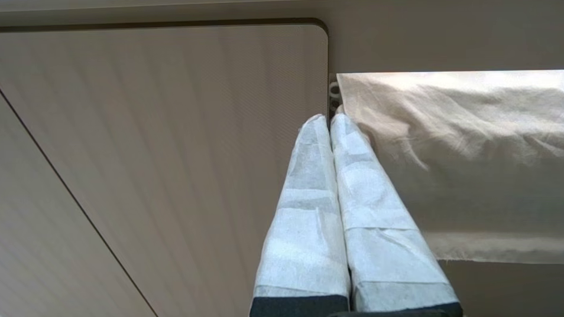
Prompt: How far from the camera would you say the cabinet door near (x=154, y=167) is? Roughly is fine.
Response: approximately 56 centimetres

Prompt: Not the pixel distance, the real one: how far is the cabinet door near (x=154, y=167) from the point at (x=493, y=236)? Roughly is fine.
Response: approximately 61 centimetres

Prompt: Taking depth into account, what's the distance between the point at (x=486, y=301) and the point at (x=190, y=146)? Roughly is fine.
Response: approximately 73 centimetres

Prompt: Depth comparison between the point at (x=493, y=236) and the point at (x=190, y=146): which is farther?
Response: the point at (x=493, y=236)

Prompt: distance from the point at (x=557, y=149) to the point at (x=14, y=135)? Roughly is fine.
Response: approximately 86 centimetres

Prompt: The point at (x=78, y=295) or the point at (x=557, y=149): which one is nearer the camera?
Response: the point at (x=557, y=149)

